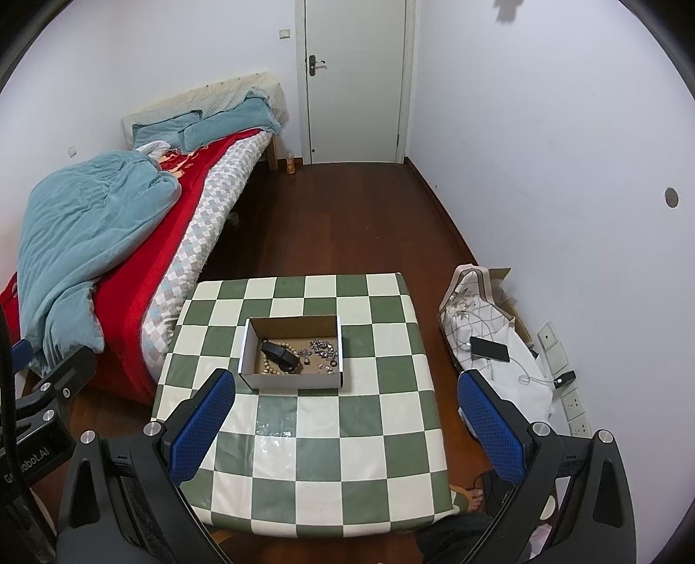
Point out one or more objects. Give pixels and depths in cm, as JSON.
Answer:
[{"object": "cardboard box", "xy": [291, 382], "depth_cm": 44.4}, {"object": "phone", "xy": [490, 349], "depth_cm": 78.0}]

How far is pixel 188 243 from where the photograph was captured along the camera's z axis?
2.455ft

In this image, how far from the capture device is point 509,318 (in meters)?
0.871

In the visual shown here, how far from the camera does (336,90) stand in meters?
1.695

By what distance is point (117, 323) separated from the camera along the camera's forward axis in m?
0.488

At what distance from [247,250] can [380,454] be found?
128.5 centimetres

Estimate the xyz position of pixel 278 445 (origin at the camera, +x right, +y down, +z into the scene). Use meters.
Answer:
(-0.116, 0.259, 0.399)

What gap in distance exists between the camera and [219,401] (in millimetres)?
93

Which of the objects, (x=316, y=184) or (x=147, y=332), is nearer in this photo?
(x=147, y=332)

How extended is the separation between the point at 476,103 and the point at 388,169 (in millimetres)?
1249

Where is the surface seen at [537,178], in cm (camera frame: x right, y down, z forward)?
(67.6, -41.0, 70.1)

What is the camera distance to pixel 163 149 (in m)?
1.431

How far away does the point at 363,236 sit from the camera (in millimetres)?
1496

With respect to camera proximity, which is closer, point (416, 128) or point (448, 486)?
point (448, 486)

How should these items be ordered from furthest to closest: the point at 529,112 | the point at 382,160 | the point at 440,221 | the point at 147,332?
the point at 382,160 > the point at 440,221 > the point at 529,112 > the point at 147,332

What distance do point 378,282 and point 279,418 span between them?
387 millimetres

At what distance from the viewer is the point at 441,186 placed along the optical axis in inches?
61.92

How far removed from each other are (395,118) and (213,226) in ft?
6.144
